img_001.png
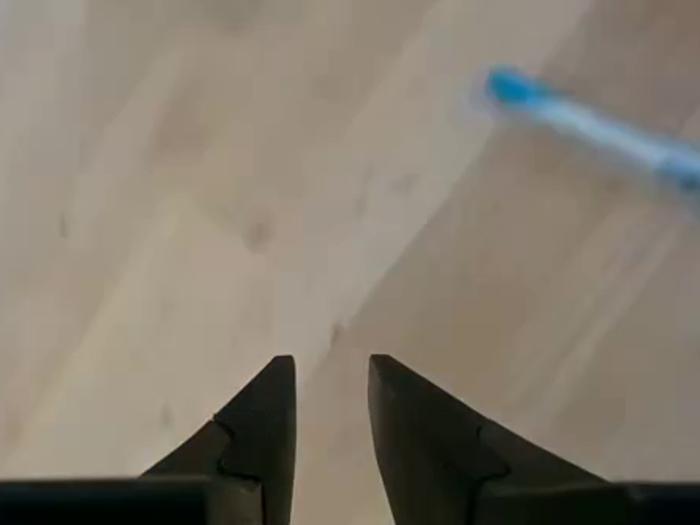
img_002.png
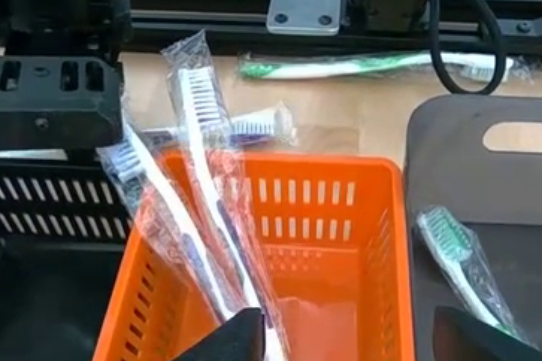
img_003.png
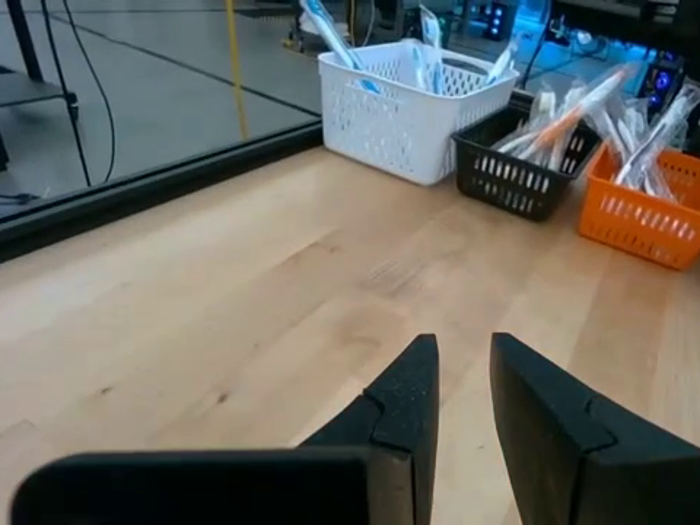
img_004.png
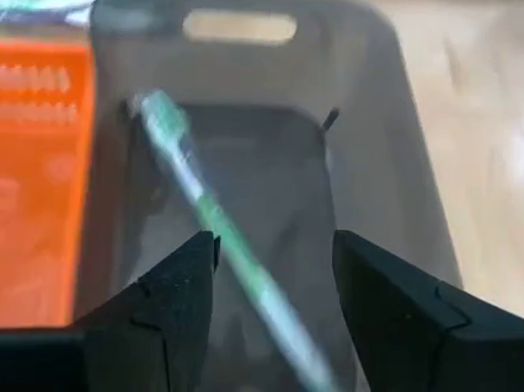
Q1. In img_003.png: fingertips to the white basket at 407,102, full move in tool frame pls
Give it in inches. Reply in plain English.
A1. You'd move 1 in to the left, 2 in up and 13 in forward.

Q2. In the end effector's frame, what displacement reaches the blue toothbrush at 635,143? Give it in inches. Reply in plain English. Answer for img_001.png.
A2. Move the gripper 4 in to the right, 2 in up and 3 in forward.

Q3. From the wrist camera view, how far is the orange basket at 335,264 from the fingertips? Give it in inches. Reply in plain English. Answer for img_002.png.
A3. Roughly 6 in.

